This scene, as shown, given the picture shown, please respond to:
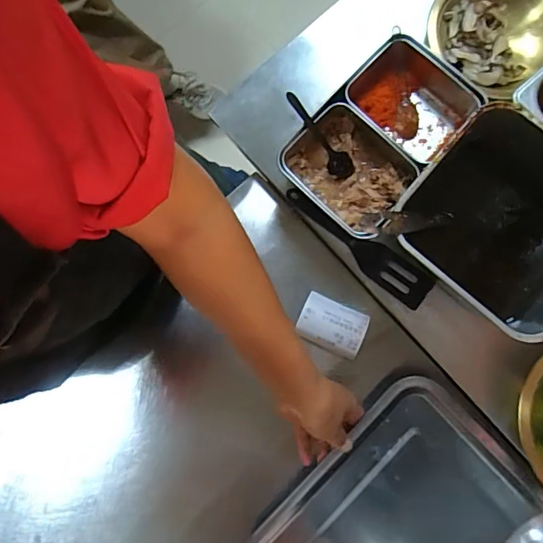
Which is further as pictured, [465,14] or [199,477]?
[199,477]

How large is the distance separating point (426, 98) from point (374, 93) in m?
0.069

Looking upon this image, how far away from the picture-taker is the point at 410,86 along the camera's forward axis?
0.524 m

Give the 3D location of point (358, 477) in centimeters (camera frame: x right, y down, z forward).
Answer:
(10.3, 22.9, 55.3)

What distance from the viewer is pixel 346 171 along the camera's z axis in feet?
1.738

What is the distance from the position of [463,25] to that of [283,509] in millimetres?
599

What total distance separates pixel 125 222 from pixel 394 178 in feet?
1.016

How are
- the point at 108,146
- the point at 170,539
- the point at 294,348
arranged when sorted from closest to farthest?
the point at 108,146, the point at 294,348, the point at 170,539

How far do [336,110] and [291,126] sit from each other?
69mm

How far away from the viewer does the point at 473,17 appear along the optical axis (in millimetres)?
500

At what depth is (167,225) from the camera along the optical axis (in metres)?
0.352

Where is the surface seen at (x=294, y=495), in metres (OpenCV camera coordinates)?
(0.029, 0.236, 0.539)

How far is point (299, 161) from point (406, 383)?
11.09 inches

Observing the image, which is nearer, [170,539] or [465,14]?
[465,14]

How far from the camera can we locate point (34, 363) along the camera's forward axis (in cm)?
45.2

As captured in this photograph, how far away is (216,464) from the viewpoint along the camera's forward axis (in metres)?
0.598

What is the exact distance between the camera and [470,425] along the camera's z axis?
52.1 cm

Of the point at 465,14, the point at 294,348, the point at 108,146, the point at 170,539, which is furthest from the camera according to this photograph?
the point at 170,539

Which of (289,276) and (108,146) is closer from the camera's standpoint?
(108,146)

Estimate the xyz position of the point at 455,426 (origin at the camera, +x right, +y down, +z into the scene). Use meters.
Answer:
(0.210, 0.172, 0.528)

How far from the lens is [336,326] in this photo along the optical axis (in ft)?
1.802

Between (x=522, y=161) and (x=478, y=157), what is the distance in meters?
0.047

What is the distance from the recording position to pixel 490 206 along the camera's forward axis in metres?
0.530
